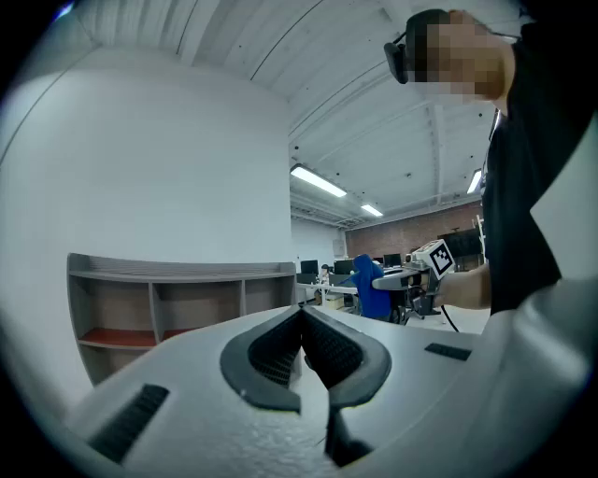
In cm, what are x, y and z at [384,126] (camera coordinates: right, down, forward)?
(114.7, -148.5, 142.5)

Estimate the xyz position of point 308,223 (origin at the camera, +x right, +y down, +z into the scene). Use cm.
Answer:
(33.3, -44.9, 462.9)

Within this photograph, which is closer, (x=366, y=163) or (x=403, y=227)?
(x=366, y=163)

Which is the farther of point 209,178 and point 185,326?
point 209,178

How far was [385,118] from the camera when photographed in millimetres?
1264

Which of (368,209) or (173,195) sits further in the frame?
(368,209)

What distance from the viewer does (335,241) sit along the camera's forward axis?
16.217 ft

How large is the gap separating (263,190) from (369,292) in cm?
73.5

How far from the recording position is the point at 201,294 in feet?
1.602

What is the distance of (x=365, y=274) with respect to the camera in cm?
27.1

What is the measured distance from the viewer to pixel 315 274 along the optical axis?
11.081 ft

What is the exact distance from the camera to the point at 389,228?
445.0 cm

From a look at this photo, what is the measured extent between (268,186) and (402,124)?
2.050 m

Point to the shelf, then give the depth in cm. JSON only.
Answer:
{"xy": [178, 303], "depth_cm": 42.1}

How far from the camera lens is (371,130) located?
57.15 inches

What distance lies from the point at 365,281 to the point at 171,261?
0.650 m

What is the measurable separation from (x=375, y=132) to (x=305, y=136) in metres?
0.982

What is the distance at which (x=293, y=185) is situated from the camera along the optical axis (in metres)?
2.881
